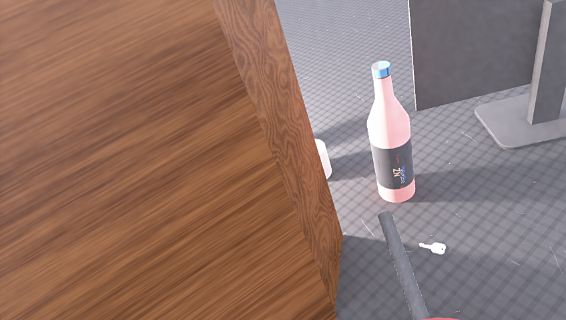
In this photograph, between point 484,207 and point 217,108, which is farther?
point 484,207

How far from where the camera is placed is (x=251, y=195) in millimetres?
414

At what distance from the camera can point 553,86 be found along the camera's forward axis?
76.5cm

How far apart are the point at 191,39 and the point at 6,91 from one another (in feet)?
0.443

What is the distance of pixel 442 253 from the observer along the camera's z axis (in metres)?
0.669

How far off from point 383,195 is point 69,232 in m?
0.613

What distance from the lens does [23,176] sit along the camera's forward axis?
0.288m

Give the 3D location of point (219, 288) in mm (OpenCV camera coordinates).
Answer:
(-76, 156, 455)

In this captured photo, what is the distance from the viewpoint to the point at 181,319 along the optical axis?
445mm

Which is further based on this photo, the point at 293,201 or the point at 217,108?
the point at 293,201

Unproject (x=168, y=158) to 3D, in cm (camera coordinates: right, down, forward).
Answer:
(-10.4, -0.2, 34.3)

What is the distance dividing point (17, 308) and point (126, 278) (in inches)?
3.58

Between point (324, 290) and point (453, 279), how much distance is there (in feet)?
0.758

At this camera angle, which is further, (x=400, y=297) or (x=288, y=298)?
(x=400, y=297)

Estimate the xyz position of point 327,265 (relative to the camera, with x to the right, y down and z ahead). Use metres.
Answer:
(0.073, 0.175, 0.621)

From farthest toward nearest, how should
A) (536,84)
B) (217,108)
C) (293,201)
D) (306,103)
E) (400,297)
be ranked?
(306,103), (536,84), (400,297), (293,201), (217,108)

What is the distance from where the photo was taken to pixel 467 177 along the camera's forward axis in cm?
78.1

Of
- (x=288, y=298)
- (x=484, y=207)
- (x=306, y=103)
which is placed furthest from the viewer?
(x=306, y=103)

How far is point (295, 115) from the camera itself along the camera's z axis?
0.512m

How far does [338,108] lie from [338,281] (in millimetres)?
561

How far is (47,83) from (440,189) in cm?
71.9

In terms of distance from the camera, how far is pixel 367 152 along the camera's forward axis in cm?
92.5

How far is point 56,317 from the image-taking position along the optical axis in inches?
14.10
